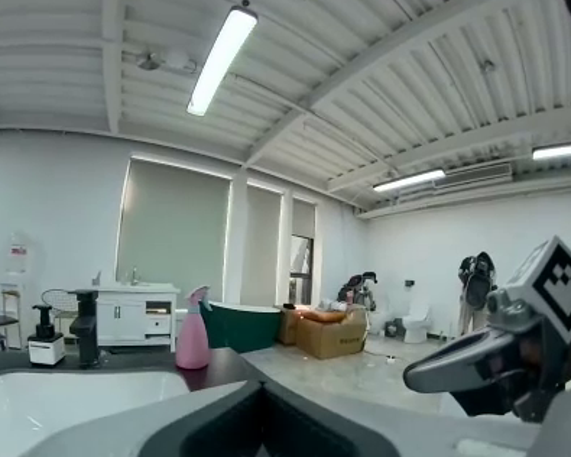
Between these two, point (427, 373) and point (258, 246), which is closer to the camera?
point (427, 373)

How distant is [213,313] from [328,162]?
3.00m

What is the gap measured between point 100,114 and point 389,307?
19.982 ft

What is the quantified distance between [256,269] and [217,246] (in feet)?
2.56

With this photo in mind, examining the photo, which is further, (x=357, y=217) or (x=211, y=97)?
(x=357, y=217)

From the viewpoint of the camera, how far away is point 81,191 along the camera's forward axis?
2180 mm

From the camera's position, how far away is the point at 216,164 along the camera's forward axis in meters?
3.41

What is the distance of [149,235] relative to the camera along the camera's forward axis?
8.849ft

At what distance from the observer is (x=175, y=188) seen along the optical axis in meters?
3.03

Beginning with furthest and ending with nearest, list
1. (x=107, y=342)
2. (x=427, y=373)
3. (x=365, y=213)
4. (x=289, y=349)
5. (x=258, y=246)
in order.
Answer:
(x=365, y=213) > (x=258, y=246) > (x=289, y=349) > (x=107, y=342) > (x=427, y=373)

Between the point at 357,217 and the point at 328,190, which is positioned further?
the point at 357,217

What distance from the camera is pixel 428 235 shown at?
13.651 ft

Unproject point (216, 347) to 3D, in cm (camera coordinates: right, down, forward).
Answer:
(-87.4, 150.2, 239.5)

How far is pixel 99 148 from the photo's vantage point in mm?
2381

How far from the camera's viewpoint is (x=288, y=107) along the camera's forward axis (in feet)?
8.35

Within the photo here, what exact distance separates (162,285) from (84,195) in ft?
5.25

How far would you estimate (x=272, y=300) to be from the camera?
3.70 m

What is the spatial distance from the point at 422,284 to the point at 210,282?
4.07 metres

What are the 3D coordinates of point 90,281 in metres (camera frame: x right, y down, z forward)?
(-2.465, 0.562, 2.082)

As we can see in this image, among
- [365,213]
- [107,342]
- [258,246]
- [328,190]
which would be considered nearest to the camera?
[107,342]

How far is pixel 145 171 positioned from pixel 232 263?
1.90 metres

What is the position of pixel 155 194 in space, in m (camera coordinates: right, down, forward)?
(-1.829, -0.547, 2.839)

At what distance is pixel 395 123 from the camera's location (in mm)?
2631
